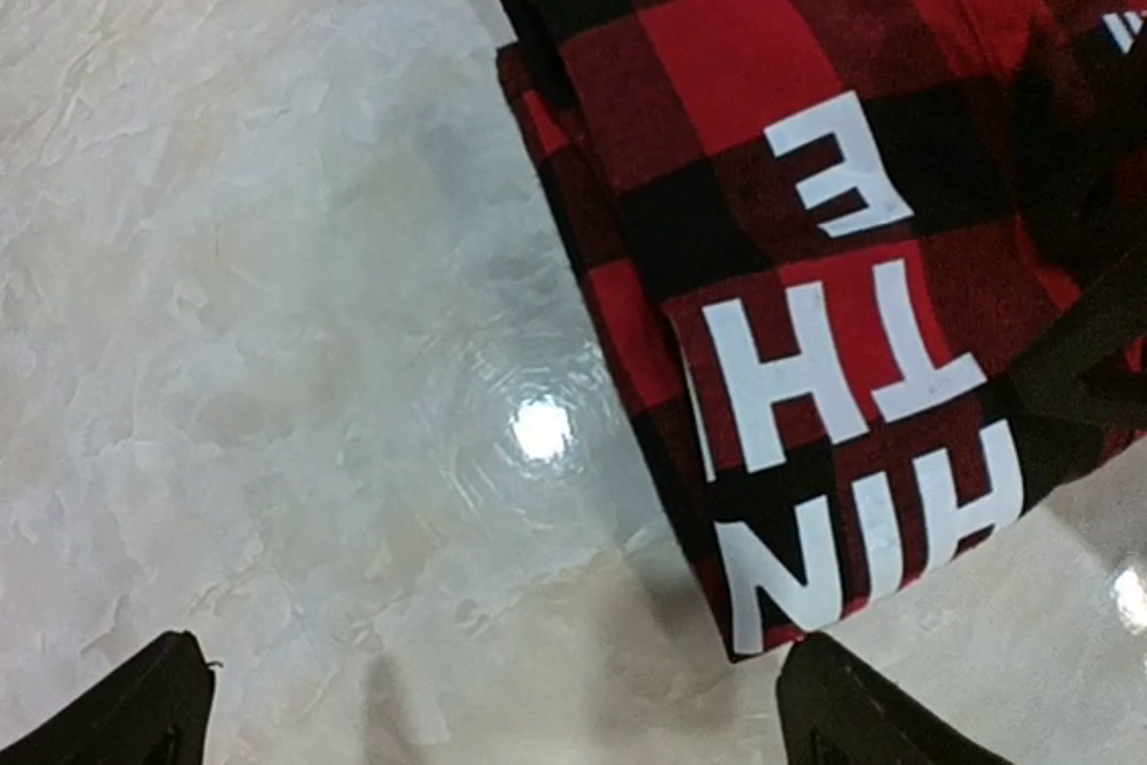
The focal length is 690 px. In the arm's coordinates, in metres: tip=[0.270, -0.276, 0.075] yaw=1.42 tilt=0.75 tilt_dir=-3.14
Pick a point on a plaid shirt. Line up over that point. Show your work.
Plaid shirt: at (806, 78)
Where the gripper would land: (534, 628)
Offset right in the picture ≈ 0.070 m
Offset up in the picture ≈ 0.121 m
Picture right, in the arm's axes = (cos(yaw), sin(yaw)) = (cos(1.42), sin(1.42)) = (0.150, 0.989)
Picture up, in the arm's axes = (-sin(yaw), cos(yaw)) = (-0.989, 0.150)
Move = offset right * picture right + offset up * picture up = 0.070 * (0.150, 0.989) + 0.121 * (-0.989, 0.150) = (-0.109, 0.087) m
Target = tip + move = (0.270, -0.276) + (-0.109, 0.087) = (0.161, -0.189) m
Length of the move = sqrt((-0.109)^2 + 0.087^2) = 0.139 m
Lined up before the move (within 0.02 m)? 0.139 >= 0.02, so no
